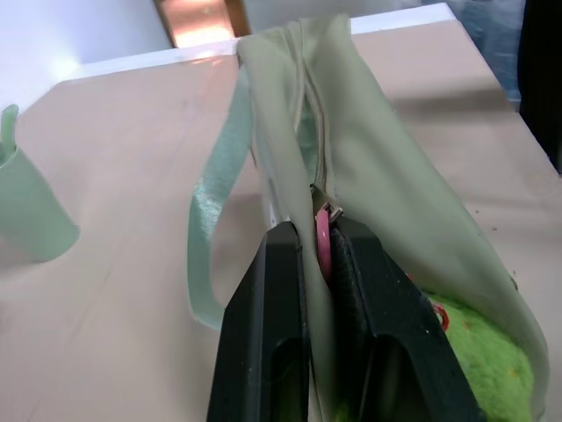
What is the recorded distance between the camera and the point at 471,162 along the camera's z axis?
12.97 inches

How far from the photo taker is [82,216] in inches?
14.90

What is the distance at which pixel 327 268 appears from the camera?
77 mm

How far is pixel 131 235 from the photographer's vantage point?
33.9cm

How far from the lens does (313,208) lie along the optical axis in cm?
9.0

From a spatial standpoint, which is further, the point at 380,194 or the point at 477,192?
the point at 477,192

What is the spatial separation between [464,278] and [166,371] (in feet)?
0.71

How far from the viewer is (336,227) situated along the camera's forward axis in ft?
0.27

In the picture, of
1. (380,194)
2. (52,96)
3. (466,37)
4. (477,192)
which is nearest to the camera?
(380,194)

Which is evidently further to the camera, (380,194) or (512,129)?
(512,129)

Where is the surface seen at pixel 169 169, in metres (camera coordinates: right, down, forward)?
(-0.131, -0.051, 0.407)

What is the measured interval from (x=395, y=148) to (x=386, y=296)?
62 millimetres

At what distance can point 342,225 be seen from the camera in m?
0.08

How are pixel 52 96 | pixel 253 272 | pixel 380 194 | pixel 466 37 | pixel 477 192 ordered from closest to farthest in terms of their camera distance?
pixel 253 272 → pixel 380 194 → pixel 477 192 → pixel 466 37 → pixel 52 96

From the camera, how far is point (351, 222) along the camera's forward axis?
82 millimetres

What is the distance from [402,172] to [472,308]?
0.142 feet

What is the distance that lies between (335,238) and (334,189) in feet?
0.10

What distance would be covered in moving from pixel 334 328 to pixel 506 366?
0.04 meters

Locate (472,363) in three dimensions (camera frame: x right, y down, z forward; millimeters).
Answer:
(43, 34, 77)

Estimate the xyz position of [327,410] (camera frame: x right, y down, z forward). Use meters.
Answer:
(0.010, 0.040, 0.070)

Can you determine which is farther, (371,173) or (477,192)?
(477,192)

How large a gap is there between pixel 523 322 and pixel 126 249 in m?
0.32

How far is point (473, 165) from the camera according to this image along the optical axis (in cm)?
32.6
